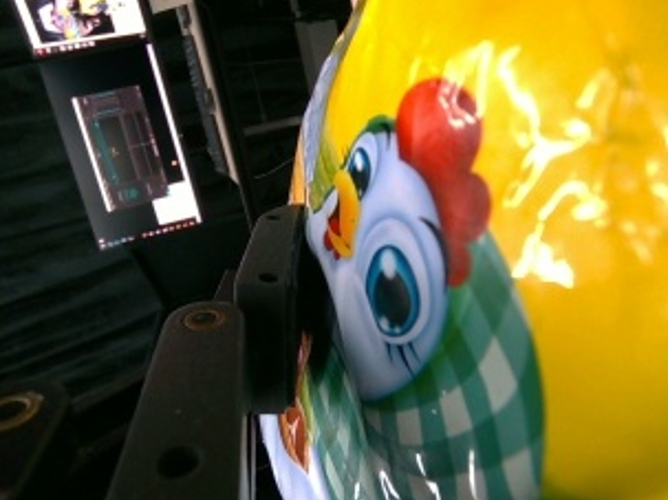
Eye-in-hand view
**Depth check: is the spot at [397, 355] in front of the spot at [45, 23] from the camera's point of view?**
Yep.

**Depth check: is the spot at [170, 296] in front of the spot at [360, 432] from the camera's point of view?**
Nope.

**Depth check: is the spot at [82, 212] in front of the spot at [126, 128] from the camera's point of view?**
Nope.

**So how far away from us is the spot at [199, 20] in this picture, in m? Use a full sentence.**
From where the picture was taken, the spot at [199, 20] is about 1.21 meters away.

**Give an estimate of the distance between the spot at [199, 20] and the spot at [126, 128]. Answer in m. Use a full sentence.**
The straight-line distance between the spot at [199, 20] and the spot at [126, 128] is 0.65 meters.

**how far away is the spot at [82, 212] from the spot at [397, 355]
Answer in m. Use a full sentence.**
The straight-line distance between the spot at [397, 355] and the spot at [82, 212] is 2.43 meters.

